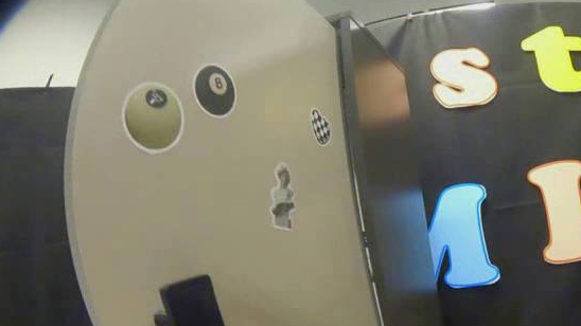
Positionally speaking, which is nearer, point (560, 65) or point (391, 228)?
point (391, 228)

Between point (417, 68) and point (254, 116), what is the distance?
76.6cm

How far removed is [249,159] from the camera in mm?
283

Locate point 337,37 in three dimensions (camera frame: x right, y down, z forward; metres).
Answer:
(0.048, -0.206, 0.460)

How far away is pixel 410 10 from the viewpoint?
1010 millimetres

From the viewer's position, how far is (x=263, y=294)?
250 mm

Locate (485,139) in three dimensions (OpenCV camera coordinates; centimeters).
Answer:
(49.0, -8.9, 77.1)

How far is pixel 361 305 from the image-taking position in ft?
1.166

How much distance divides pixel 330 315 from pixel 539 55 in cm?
95.8

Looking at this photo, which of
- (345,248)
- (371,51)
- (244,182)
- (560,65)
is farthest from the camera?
(560,65)

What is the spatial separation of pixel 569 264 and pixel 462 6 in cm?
96.9

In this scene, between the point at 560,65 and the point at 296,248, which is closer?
the point at 296,248

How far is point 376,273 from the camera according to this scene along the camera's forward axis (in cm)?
38.6

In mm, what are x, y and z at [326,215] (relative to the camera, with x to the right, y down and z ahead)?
(37, 62, 351)

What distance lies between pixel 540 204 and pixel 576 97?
1.215 feet

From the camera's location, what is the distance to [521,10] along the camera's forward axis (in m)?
0.815

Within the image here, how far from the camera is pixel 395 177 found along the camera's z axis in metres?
0.509

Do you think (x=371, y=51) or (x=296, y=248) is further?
(x=371, y=51)

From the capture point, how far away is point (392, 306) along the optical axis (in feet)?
1.253

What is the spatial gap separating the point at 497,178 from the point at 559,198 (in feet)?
0.563

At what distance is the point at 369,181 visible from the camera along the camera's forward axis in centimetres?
40.8

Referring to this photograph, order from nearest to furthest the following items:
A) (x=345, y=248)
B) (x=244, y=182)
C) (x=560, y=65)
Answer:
(x=244, y=182) → (x=345, y=248) → (x=560, y=65)

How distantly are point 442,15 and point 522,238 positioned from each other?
0.830 metres
